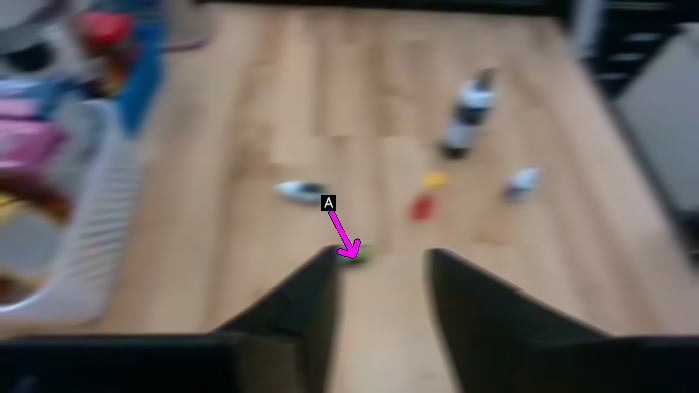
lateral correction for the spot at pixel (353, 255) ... Left.
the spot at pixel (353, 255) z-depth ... 0.33 meters.
